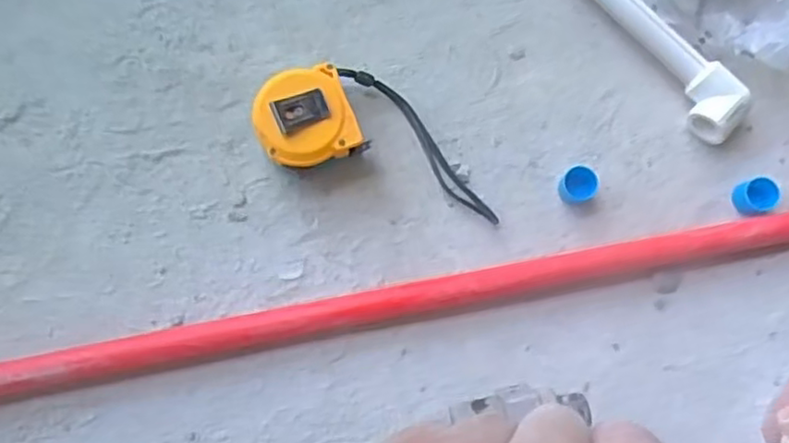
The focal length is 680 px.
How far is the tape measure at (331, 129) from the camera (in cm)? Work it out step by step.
Edge pixels: (260, 144), (489, 208)
Physical size ≈ 15.7 cm
Size in pixels = √((489 − 260)² + (208 − 144)²) = 238 px
Distance = focal length × physical size ÷ size in pixels = 680 × 15.7 ÷ 238 = 44.9 cm
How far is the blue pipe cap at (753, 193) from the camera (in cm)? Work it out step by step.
Edge pixels: (731, 196), (781, 196)
Physical size ≈ 3.4 cm
Size in pixels = 781 − 731 = 50 px
Distance = focal length × physical size ÷ size in pixels = 680 × 3.4 ÷ 50 = 46.2 cm
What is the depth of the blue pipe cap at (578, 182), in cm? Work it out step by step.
Edge pixels: (558, 185), (599, 185)
Physical size ≈ 2.8 cm
Size in pixels = 599 − 558 = 41 px
Distance = focal length × physical size ÷ size in pixels = 680 × 2.8 ÷ 41 = 46.4 cm
